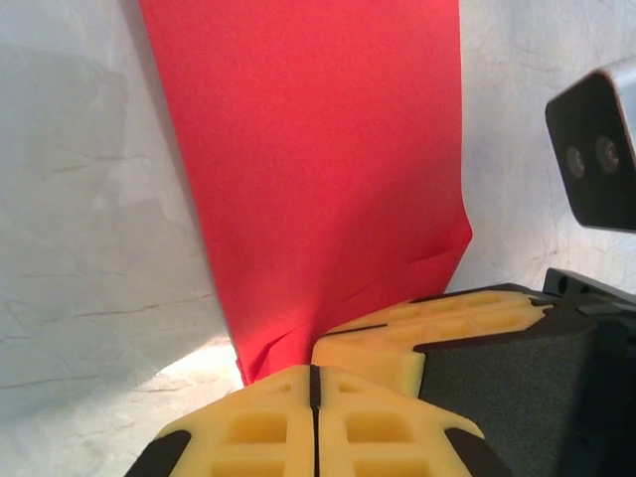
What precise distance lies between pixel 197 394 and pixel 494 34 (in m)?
0.15

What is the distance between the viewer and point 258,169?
0.322 ft

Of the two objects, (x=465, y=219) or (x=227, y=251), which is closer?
(x=227, y=251)

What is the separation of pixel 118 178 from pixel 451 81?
0.345 feet

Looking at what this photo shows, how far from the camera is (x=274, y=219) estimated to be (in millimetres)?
104

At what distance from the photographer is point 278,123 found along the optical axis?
98 mm

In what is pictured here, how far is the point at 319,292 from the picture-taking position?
119 mm

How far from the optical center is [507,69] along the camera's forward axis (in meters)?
0.14

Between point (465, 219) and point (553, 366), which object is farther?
point (465, 219)

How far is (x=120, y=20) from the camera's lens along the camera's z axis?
0.07 m

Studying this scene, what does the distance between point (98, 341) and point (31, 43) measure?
61 mm

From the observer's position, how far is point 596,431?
89 mm

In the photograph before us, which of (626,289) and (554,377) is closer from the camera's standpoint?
(554,377)

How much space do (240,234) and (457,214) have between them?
0.282ft

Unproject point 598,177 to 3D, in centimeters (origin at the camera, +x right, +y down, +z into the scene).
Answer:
(8.0, -1.7, 10.7)

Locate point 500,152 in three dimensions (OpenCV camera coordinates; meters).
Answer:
(0.073, -0.034, 0.151)

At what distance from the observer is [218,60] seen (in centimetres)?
8.6
